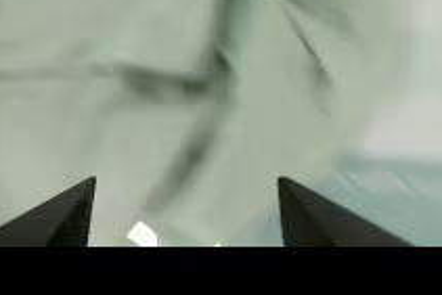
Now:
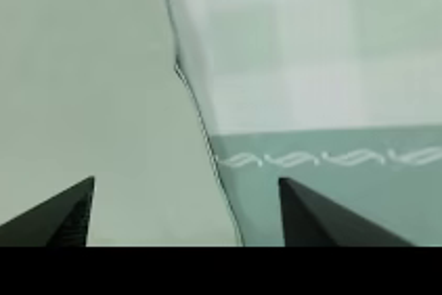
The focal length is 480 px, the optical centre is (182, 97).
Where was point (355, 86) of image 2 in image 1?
out of view
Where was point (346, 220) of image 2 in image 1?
on the gripper
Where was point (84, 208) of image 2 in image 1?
on the gripper
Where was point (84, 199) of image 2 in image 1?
on the gripper
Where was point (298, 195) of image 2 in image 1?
on the gripper
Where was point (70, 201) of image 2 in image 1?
on the gripper
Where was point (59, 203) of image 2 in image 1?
on the gripper
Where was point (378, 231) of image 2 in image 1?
on the gripper
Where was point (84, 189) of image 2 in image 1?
on the gripper
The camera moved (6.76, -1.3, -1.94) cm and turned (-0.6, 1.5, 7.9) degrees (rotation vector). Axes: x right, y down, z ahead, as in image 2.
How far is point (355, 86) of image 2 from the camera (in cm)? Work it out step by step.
In image 1: out of view, so can't triangulate
Depth by eye ≈ 26.2 cm
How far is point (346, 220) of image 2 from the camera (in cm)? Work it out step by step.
In image 1: it moves with the camera, so can't triangulate
Depth by eye ≈ 14.9 cm
